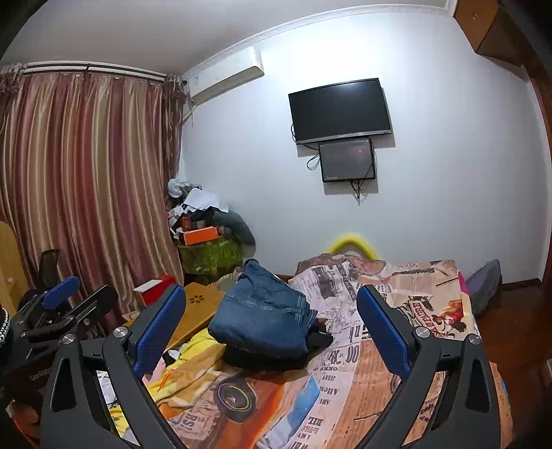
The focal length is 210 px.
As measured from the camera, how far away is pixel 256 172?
1.74 meters

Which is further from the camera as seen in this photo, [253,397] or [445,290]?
[445,290]

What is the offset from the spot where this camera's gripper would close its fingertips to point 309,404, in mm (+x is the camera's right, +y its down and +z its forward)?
(84, 336, 204)

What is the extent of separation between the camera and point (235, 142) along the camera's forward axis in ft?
5.80

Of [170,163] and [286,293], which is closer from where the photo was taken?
[286,293]

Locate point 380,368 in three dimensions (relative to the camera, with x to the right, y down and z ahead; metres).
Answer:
(0.253, 0.317, 0.361)

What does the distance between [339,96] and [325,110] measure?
0.492 ft

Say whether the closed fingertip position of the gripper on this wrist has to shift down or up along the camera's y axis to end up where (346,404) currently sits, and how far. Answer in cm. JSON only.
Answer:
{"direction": "down", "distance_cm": 33.0}

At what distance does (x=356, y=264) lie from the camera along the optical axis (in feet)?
2.80

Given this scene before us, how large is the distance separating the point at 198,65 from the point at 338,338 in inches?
99.04

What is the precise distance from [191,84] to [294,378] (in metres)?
2.41

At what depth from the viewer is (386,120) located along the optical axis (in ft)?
3.65

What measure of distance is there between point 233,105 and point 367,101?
1167 millimetres

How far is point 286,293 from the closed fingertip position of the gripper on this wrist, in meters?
0.48

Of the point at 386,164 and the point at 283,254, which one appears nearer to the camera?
the point at 386,164

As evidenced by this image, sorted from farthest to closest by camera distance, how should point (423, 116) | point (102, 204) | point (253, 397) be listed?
point (102, 204)
point (423, 116)
point (253, 397)

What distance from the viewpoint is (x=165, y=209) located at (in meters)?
1.77

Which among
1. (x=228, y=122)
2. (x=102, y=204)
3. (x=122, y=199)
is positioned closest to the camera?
(x=102, y=204)

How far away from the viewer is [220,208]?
1.69 m

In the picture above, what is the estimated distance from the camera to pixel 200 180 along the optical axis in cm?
203.8

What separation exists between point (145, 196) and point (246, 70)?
139.4 cm

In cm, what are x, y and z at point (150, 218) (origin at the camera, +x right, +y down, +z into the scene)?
(-102.2, -8.6, 163.5)

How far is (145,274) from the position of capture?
5.111 feet

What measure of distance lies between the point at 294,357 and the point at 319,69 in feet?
5.76

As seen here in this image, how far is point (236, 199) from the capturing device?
1.89m

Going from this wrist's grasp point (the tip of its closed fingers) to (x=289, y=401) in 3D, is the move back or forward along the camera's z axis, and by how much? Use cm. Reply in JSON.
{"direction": "forward", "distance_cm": 23.1}

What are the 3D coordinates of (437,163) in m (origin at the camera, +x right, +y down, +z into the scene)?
(1.135, -0.443, 1.062)
